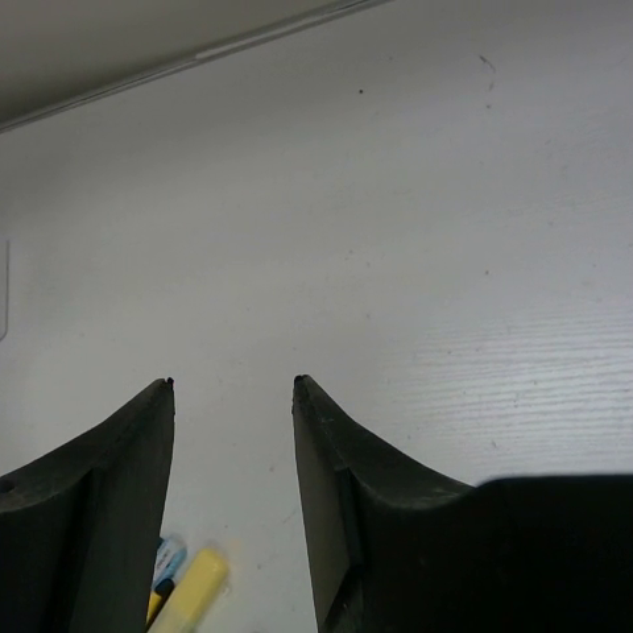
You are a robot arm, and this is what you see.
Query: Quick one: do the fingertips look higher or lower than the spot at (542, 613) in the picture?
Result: Higher.
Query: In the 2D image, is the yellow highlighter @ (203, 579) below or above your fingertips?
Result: Below.
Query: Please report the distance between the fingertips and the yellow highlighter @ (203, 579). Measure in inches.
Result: Approximately 9.6 in.
